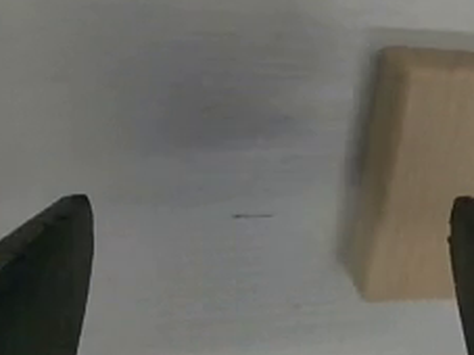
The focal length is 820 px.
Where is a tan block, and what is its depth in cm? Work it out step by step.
Location: (433, 170)
Edges: (398, 299), (453, 35)
Apparent size = sqrt((453 - 398)**2 + (299 - 35)**2) = 270 px
True size ~ 6.5 cm
Distance from the camera = focal length * true size / apparent size = 820 * 6.5 / 270 = 19.7 cm
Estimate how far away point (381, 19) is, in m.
0.188
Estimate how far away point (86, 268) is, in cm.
14.2
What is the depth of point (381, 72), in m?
0.191
